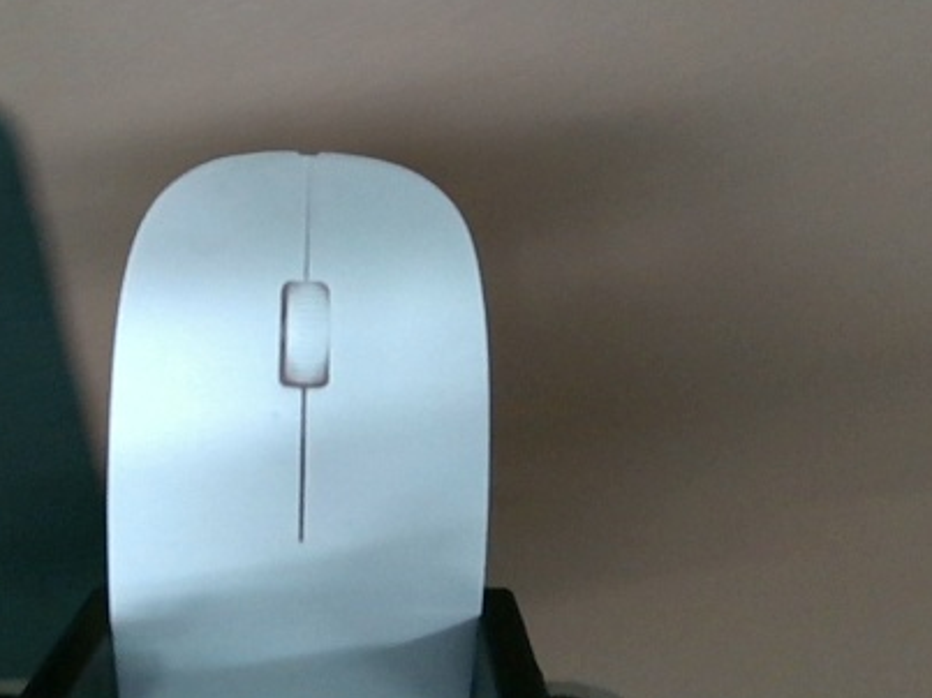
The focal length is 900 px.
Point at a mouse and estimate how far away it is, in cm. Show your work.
Location: (299, 394)
Opposite edges: (107, 483), (489, 483)
Apparent size = 489 - 107 = 382 px
Actual size ≈ 5.6 cm
Distance = focal length × actual size / apparent size = 900 × 5.6 / 382 = 13.2 cm
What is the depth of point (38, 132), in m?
0.20
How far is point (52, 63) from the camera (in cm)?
19.1
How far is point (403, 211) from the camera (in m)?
0.14
